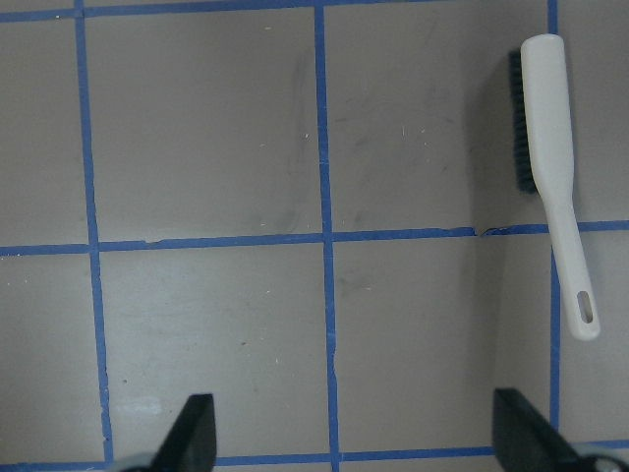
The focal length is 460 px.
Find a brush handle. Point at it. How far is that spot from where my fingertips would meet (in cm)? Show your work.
Where the fingertips would meet: pixel (350, 402), depth ≈ 16.0 cm
Brush handle: pixel (577, 295), depth ≈ 40.2 cm
Ahead = object depth - fingertip depth = 40.2 - 16.0 = 24.2 cm
Right of the fingertips ≈ 21.9 cm
Down from the fingertips ≈ -0.7 cm
Distance = sqrt(ahead^2 + right^2 + down^2) = sqrt(24.2^2 + 21.9^2 + (-0.7)^2) = 32.6 cm
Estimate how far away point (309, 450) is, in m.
0.49
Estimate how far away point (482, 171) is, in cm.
47.0
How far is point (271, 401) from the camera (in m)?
0.49
